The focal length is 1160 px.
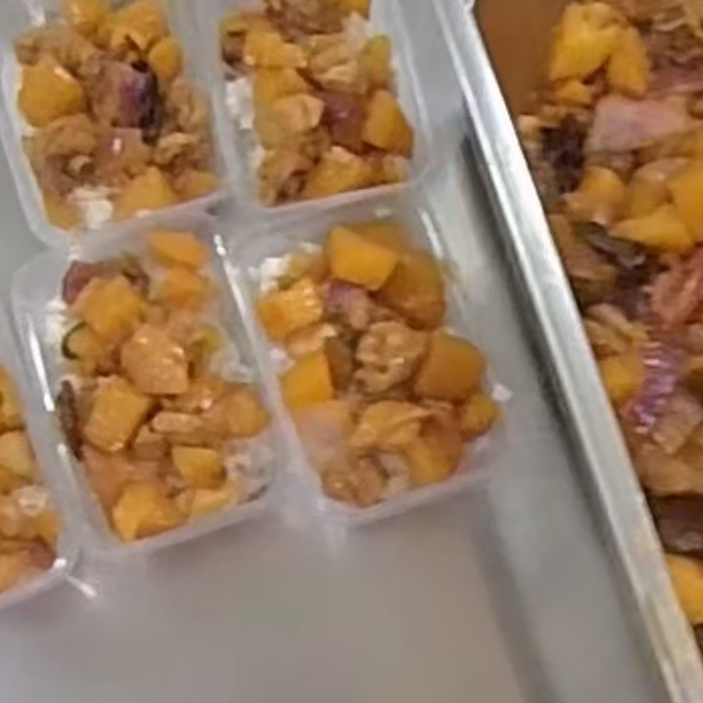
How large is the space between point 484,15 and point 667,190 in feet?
0.486

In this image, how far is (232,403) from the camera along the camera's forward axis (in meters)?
0.591

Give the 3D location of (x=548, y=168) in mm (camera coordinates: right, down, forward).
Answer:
(96, -89, 562)

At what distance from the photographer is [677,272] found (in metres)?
0.517

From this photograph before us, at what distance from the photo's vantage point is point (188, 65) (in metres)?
0.655

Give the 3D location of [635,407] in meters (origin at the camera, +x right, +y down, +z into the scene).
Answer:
(0.124, 0.025, 0.504)

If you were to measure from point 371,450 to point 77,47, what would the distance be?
0.928 ft

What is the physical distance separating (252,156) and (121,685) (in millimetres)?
309

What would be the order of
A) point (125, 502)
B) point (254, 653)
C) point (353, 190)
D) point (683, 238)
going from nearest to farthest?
1. point (683, 238)
2. point (125, 502)
3. point (353, 190)
4. point (254, 653)

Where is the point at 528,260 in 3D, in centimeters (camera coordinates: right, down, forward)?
(8.2, -4.2, 53.3)

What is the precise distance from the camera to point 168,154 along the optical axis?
641mm

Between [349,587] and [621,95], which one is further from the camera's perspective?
[349,587]

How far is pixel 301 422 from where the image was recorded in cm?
58.4

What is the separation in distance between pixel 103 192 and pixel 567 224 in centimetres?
26.1

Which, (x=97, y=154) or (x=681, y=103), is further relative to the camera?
(x=97, y=154)

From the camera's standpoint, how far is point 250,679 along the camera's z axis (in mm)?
713

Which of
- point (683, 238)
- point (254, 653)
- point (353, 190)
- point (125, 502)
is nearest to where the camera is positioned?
point (683, 238)

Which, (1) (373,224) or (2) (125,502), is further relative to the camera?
(1) (373,224)

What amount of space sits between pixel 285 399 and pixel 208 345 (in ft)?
0.165

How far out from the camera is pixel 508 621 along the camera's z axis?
0.724 m

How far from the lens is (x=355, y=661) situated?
29.07 inches

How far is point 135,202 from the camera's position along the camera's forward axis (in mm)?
637

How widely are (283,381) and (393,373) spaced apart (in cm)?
5.7
